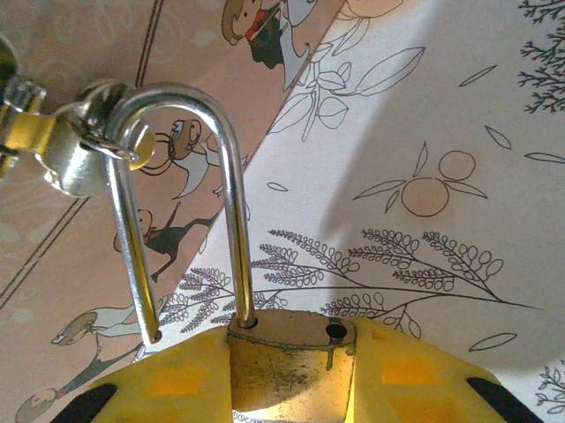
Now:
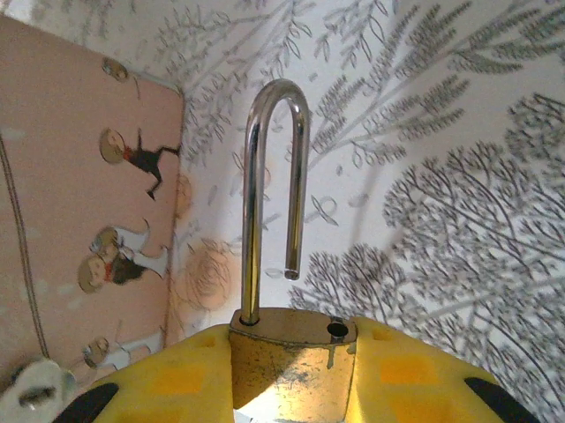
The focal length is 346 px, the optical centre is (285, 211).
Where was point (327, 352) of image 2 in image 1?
moved
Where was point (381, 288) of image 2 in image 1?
out of view
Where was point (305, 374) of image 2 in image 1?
moved
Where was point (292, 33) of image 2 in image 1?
out of view
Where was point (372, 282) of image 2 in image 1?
out of view
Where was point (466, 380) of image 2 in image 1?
on the gripper
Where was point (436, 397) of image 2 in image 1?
on the gripper
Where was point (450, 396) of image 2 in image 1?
on the gripper
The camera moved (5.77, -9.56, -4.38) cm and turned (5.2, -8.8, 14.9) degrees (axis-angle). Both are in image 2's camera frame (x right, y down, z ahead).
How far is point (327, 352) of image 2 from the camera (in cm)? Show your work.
Same point in image 1: it moved, so can't triangulate
Depth by eye ~ 7.4 cm
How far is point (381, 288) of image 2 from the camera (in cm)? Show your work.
Same point in image 1: out of view, so can't triangulate
Depth by eye ~ 10.5 cm
